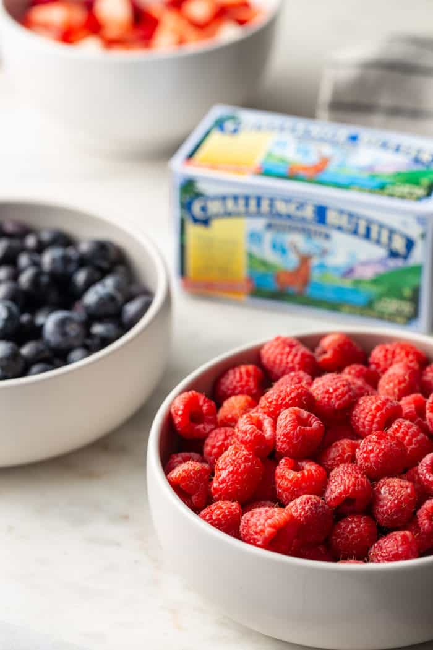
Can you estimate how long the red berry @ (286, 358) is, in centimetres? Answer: 2.1
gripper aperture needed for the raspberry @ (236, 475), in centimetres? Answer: 1.9
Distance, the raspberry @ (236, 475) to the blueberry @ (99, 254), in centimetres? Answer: 16.5
